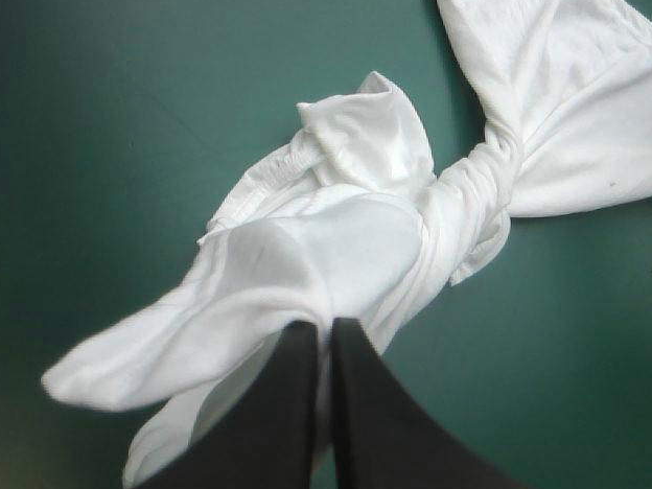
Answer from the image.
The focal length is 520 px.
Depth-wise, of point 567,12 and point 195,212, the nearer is point 195,212.
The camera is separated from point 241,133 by 365mm.
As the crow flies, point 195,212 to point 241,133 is 66mm.
